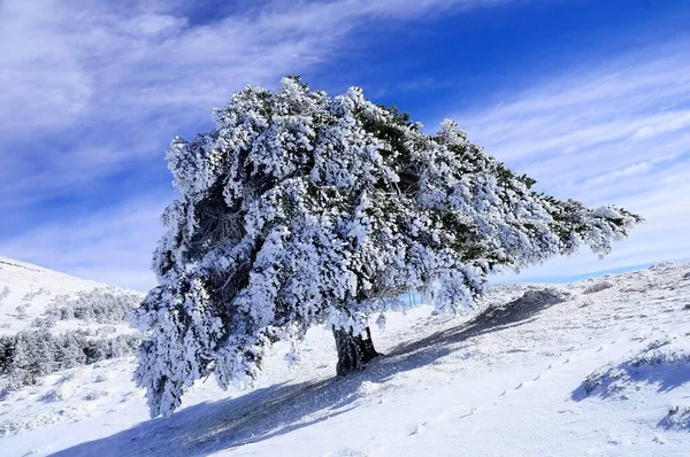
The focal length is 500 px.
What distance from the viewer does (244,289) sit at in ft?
37.1

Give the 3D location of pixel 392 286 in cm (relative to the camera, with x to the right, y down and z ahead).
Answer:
(113, 137, 1188)

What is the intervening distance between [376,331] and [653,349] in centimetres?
1778

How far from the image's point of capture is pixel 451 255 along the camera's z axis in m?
10.9

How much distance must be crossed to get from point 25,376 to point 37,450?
1839 cm

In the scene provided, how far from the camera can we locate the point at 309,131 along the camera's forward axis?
1248 centimetres

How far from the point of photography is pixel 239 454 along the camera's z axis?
7305 mm

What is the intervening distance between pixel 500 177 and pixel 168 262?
31.1 feet

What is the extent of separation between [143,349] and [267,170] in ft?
16.3

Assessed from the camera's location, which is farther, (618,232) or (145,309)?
(618,232)

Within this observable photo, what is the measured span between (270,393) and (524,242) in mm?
8229

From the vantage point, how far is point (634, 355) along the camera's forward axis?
5.99m

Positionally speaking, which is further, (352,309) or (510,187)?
(510,187)

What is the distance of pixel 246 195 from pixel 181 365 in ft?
14.8

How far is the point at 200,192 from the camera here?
12516 mm

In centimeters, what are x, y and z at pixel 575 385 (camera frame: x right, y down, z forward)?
(276, 188, 602)

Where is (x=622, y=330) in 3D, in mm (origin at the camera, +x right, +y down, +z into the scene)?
(5009, 1836, 9070)

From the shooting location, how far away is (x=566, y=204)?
15.6 meters

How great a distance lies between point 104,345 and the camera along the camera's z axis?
41.5 m

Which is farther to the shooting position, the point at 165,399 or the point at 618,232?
the point at 618,232

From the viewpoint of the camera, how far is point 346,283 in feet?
33.9
